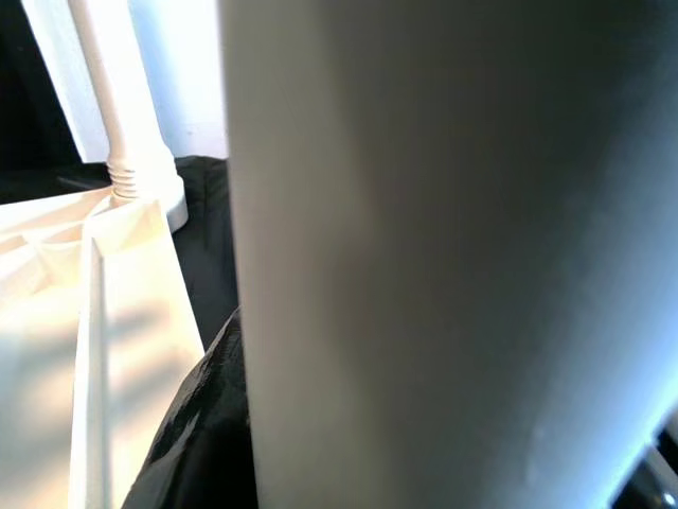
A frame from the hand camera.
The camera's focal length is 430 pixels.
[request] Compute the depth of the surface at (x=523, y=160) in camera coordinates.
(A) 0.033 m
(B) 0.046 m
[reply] B
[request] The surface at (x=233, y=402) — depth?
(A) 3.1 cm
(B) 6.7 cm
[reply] B
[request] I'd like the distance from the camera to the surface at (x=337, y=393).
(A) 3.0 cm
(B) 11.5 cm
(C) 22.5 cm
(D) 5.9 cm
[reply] D
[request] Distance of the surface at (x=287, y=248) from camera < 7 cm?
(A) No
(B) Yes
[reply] B
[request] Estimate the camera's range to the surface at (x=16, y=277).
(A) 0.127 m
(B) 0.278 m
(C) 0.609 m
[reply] B
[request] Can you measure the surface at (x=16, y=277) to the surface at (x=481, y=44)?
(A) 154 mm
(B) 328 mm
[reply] B
